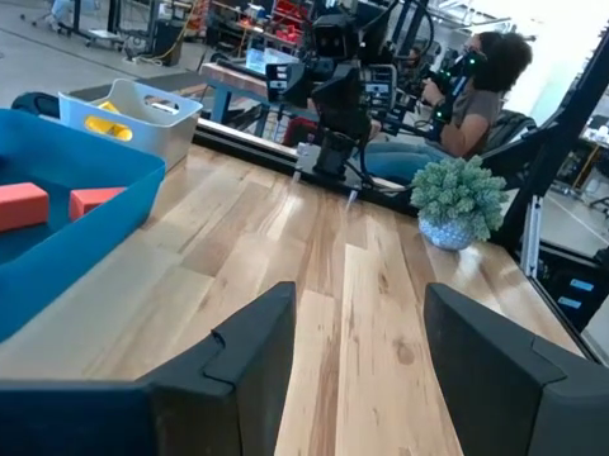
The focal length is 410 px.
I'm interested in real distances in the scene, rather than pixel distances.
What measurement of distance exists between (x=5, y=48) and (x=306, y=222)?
4306 mm

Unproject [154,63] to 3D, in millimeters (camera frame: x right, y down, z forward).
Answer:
(-1529, -1679, 4295)

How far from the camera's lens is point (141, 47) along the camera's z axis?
13.971 ft

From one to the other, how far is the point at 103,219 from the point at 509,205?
2.214 ft

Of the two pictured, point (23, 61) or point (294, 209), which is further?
point (23, 61)

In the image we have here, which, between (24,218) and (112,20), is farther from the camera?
(112,20)

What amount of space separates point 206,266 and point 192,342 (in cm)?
11.0

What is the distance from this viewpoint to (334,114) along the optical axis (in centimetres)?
69.3

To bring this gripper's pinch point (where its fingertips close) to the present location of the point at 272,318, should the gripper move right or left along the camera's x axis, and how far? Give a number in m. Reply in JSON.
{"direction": "left", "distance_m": 0.023}

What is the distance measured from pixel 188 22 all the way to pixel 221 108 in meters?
2.824

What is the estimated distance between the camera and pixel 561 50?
339.2cm

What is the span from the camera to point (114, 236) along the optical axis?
0.393 meters

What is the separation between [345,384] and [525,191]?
22.17 inches

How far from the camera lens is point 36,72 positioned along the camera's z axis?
11.178 feet

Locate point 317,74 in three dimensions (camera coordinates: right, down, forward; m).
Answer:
(0.020, -0.221, 0.590)

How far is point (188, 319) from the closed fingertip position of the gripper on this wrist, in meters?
0.270

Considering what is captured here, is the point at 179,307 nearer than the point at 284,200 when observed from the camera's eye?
Yes

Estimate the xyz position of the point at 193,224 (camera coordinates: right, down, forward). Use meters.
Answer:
(-0.129, -0.004, 0.489)

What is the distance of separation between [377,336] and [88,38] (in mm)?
5003

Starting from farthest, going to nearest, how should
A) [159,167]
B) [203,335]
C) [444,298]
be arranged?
[159,167]
[203,335]
[444,298]

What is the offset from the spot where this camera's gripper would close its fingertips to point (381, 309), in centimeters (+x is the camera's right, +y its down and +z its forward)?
(6.7, 7.0, 33.7)

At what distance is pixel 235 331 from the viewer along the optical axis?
0.077m

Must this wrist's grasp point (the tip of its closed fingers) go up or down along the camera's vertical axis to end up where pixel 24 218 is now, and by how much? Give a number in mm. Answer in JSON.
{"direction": "up", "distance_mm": 29}

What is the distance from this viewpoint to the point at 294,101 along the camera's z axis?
0.617m

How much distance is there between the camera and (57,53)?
13.474ft

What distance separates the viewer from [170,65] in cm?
425.9

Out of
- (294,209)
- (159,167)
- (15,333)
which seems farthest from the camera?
(294,209)
